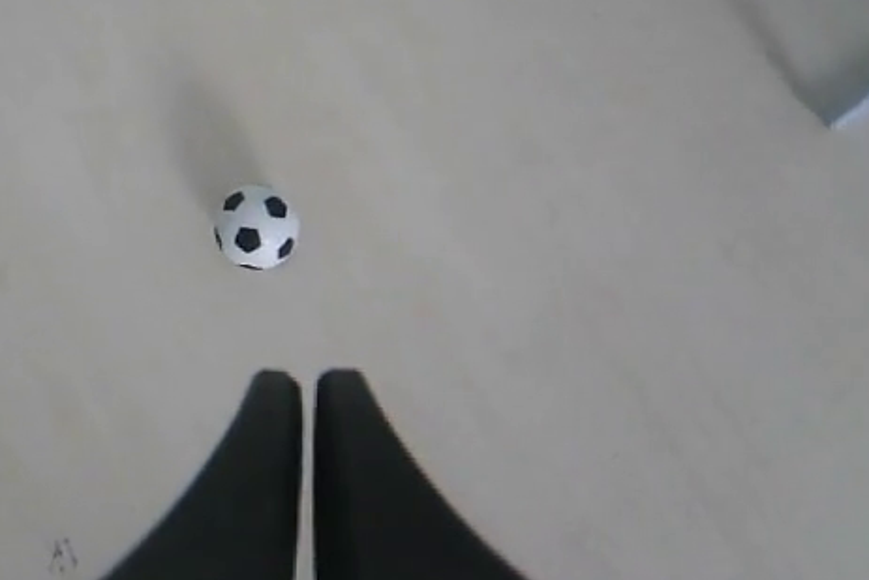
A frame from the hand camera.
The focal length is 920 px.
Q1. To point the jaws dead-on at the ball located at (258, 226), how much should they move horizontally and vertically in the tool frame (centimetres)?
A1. 2.1 cm left; 7.2 cm down

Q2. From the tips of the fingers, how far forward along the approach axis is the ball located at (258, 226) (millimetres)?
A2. roughly 241 mm

